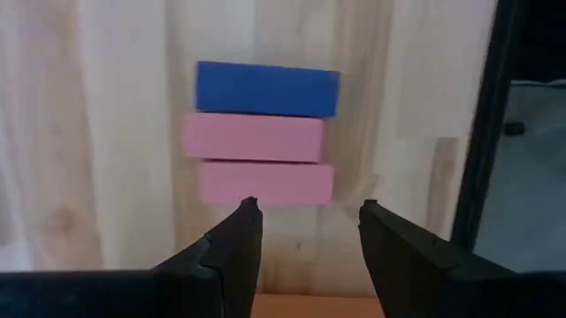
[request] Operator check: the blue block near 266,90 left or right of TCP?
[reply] Left.
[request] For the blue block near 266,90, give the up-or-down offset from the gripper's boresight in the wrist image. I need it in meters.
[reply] Up: 0.039 m.
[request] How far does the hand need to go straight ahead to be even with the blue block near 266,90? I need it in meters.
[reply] Approximately 0.058 m.
